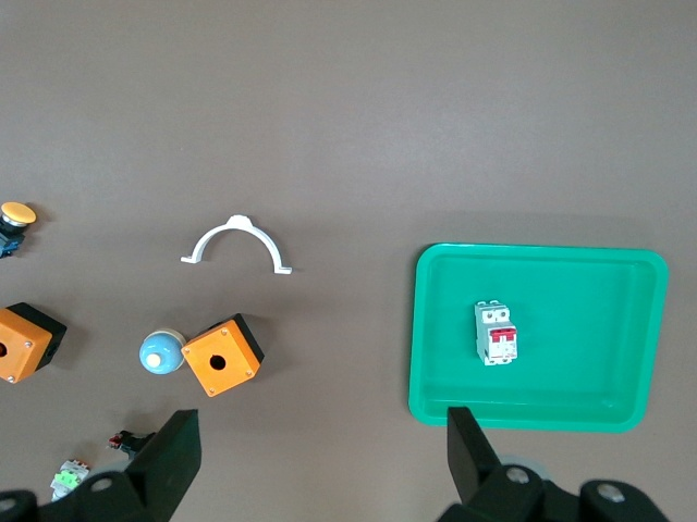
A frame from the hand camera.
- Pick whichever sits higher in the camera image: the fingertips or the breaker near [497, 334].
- The breaker near [497, 334] is higher in the camera image.
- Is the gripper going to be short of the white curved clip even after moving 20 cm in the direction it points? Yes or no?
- yes
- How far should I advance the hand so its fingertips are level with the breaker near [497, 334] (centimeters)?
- Along the gripper's pointing direction, the breaker near [497, 334] lies ahead of the fingertips by 36.2 cm.
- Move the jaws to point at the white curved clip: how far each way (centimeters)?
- Pointing the fingers straight at the white curved clip calls for a shift of 13.7 cm left and 6.7 cm up.
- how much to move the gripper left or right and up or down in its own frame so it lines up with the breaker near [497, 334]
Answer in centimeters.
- To center the breaker near [497, 334] on the tool axis, the gripper moves 19.9 cm right and 7.4 cm down.
